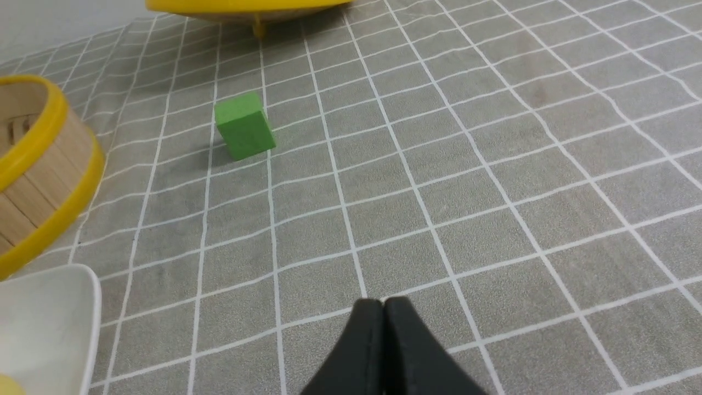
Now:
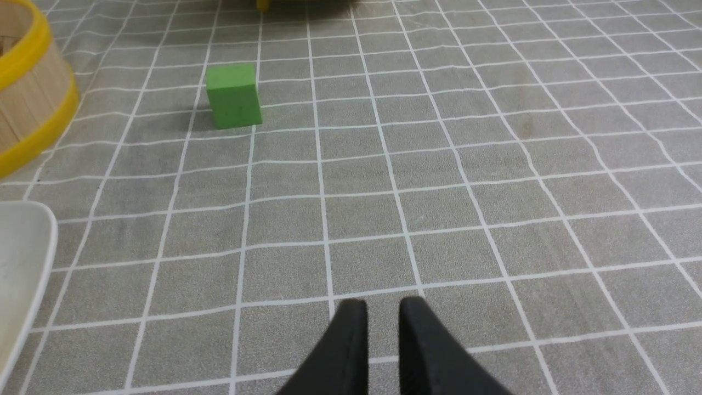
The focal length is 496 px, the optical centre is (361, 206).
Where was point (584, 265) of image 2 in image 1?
[620, 225]
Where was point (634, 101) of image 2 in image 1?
[647, 44]
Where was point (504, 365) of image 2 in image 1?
[551, 341]
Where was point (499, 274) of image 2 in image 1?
[532, 250]
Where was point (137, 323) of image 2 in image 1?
[187, 362]
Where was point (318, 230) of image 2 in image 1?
[344, 240]
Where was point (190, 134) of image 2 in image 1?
[210, 170]
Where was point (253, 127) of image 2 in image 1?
[268, 152]
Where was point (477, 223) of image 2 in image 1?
[501, 202]
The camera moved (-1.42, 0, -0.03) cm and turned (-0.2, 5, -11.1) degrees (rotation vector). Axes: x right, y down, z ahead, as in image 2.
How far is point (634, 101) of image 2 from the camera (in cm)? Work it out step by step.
Same point in image 1: (647, 44)
Lens distortion: small
Corrected for the turn = (647, 44) rotated by (0.2, -5, 11.1) degrees = (617, 101)
Disparity in x = 617 - 634 = -17 px
Pixels from centre = 617 - 361 = 256 px
Depth = (focal length * move right - pixels from centre * move ahead) / disparity = (496 * (-1.42) - 256 * (-0.03)) / (-17) = (-704.32 - (-7.68)) / (-17) = -696.64 / (-17) = 41.0 cm
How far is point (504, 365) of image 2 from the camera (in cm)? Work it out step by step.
Same point in image 1: (551, 341)
Lens distortion: small
Corrected for the turn = (551, 341) rotated by (0.2, -5, 11.1) degrees = (475, 365)
Disparity in x = 475 - 504 = -29 px
Pixels from centre = 475 - 361 = 114 px
Depth = (focal length * move right - pixels from centre * move ahead) / disparity = (496 * (-1.42) - 114 * (-0.03)) / (-29) = (-704.32 - (-3.42)) / (-29) = -700.9 / (-29) = 24.2 cm
